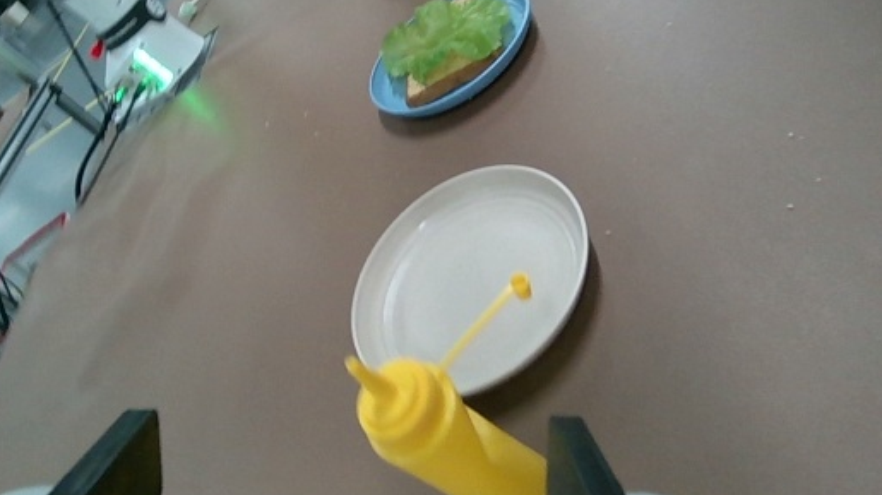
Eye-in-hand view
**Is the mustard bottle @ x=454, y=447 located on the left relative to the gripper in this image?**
no

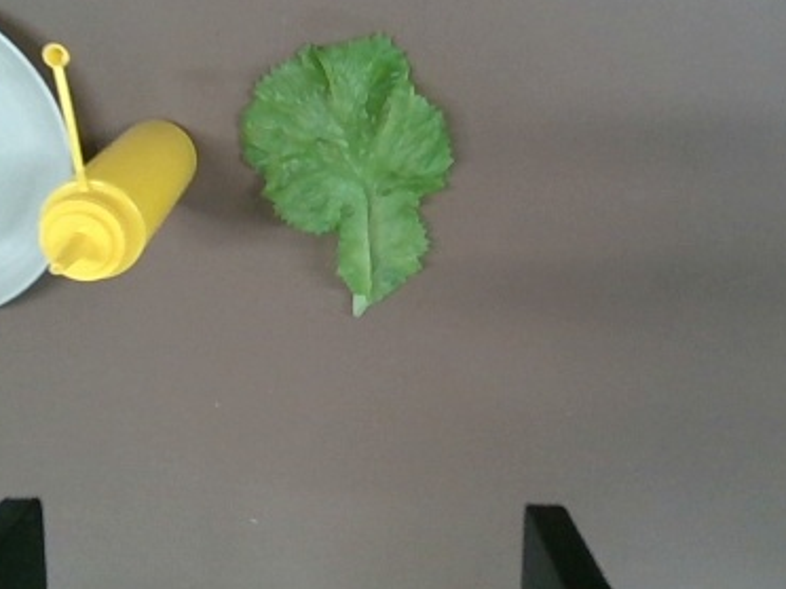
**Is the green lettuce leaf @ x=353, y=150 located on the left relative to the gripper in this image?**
no

